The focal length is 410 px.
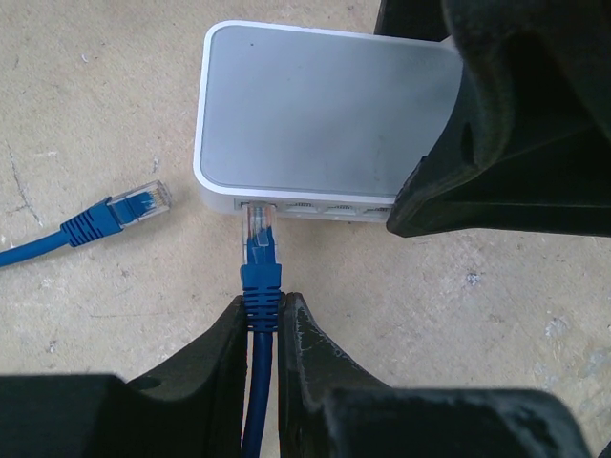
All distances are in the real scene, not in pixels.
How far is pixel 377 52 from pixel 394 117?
2.8 centimetres

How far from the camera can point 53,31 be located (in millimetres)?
181

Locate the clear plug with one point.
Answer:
(257, 224)

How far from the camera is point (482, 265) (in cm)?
19.1

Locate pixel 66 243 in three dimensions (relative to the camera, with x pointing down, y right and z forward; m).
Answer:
(0.006, -0.096, 0.161)

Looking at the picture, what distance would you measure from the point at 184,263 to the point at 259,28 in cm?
10.1

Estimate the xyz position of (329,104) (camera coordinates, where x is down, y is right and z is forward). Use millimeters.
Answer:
(-45, 9, 148)

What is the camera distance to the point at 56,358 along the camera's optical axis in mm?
170

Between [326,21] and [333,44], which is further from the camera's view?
[326,21]

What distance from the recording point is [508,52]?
0.046 m

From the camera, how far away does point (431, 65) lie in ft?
0.522

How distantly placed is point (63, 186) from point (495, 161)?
174 mm

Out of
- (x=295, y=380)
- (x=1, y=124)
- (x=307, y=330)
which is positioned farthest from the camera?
(x=1, y=124)

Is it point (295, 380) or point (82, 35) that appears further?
point (82, 35)

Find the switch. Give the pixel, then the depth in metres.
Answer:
(322,114), 0.146 metres

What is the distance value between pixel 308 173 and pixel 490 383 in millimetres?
131

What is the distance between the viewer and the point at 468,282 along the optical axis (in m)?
0.190

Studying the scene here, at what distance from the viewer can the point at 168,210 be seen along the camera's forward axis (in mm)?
180

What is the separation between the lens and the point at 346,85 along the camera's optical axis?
0.494 feet
